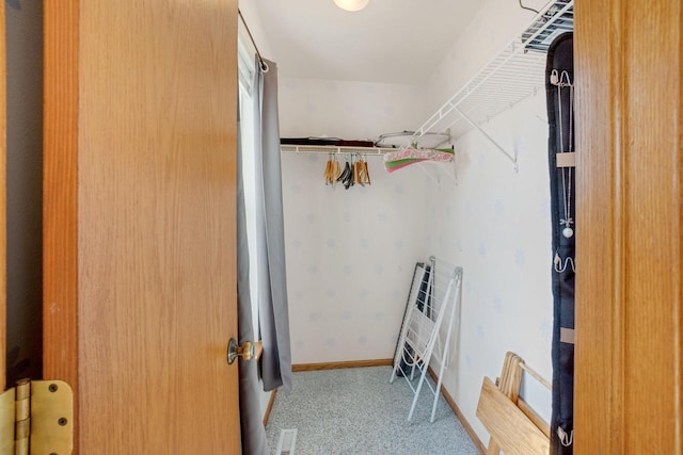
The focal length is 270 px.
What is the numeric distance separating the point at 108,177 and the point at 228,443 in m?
0.79

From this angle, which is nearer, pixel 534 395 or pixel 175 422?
pixel 175 422

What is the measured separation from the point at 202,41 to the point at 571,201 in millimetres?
964

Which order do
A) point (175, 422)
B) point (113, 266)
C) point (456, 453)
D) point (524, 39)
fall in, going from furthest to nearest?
point (456, 453) > point (524, 39) > point (175, 422) > point (113, 266)

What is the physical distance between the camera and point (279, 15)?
5.46 ft

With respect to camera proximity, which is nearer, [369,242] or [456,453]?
[456,453]

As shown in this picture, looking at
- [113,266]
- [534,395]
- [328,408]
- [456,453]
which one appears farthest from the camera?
[328,408]

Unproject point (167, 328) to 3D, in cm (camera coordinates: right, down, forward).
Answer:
(-32, 18, 49)

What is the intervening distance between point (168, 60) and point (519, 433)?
1751 mm

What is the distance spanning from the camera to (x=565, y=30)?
83 cm

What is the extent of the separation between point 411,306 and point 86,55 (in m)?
2.40

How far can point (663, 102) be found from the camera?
0.36 metres

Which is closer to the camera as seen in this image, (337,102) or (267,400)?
(267,400)

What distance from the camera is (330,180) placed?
2301 millimetres

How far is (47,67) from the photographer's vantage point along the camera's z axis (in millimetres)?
303

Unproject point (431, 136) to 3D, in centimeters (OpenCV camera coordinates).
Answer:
(66, -67, 201)

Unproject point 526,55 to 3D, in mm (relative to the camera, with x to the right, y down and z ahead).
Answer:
(694, -644, 1023)

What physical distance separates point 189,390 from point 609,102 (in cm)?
93

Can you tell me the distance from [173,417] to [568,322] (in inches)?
36.2

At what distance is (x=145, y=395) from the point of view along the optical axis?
0.44 meters

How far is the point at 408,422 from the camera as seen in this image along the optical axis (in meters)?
1.79

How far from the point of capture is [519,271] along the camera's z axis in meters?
1.33

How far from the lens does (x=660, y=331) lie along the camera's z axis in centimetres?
37
